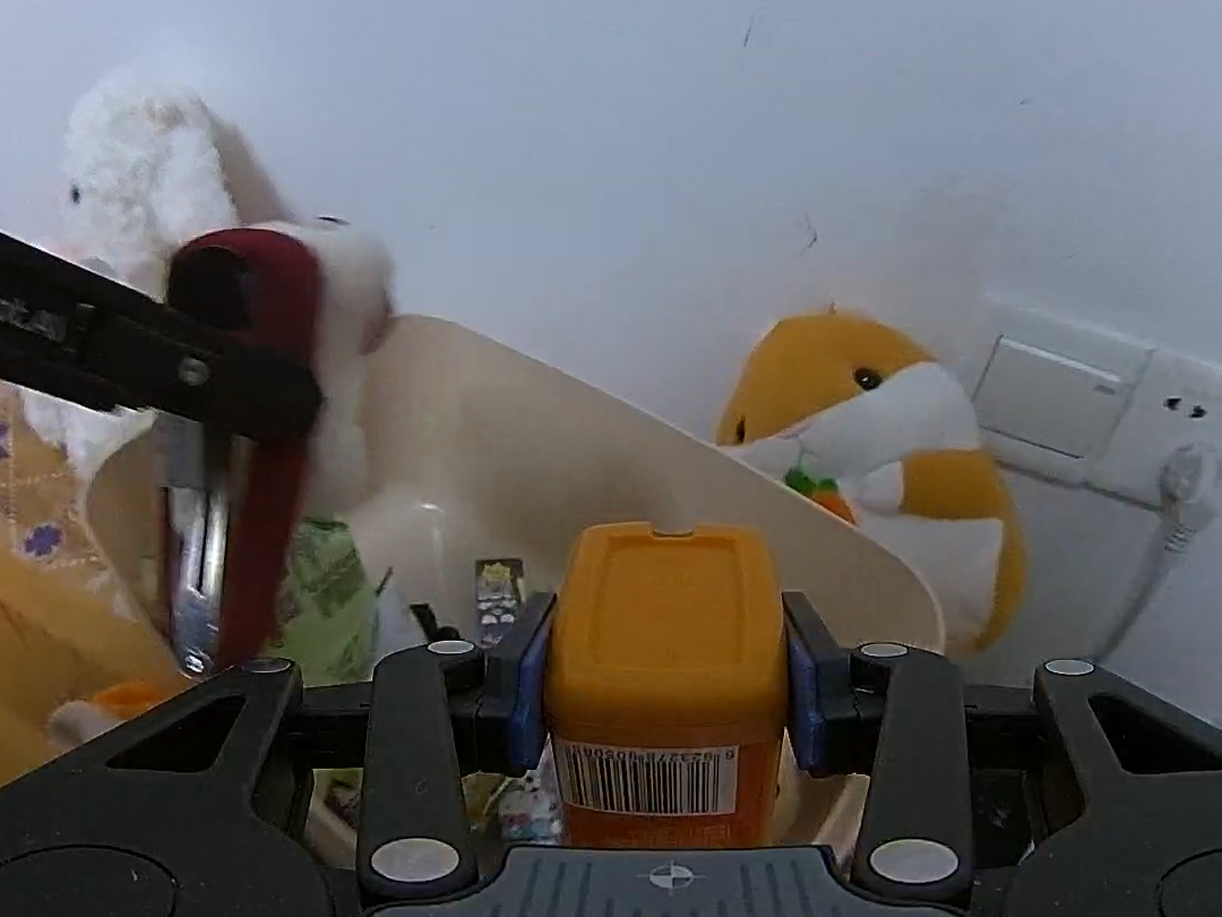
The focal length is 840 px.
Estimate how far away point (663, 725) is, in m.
0.103
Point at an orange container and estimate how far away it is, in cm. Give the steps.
Position in the image: (665, 694)
Edges: (547, 684), (786, 688)
Span in the image = √((786 - 547)² + (688 - 684)²) = 239 px
True span ≈ 3.1 cm
Depth = focal length · true span / span in the image = 840 · 3.1 / 239 = 10.9 cm
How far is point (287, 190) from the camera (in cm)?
38.7
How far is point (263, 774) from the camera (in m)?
0.066
